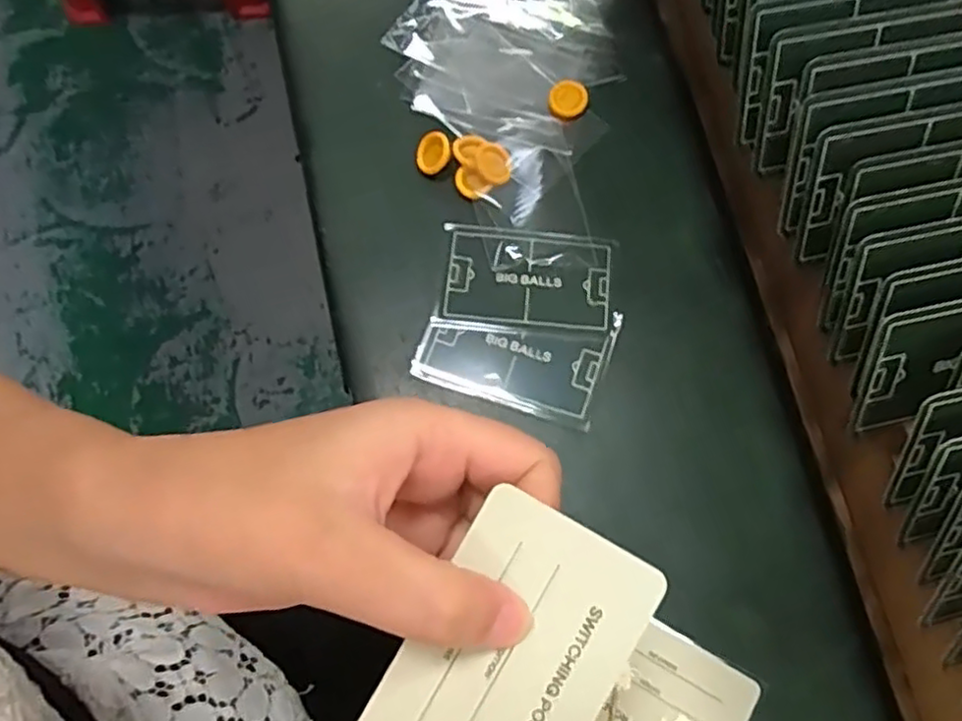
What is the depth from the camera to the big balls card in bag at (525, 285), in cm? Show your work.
Edge pixels: (444, 273), (611, 291)
Real span across the view: about 8.2 cm
Span in the image = sqrt((611 - 444)^2 + (291 - 273)^2) = 168 px
Focal length: about 670 px
Distance = focal length * real span / span in the image = 670 * 8.2 / 168 = 32.7 cm
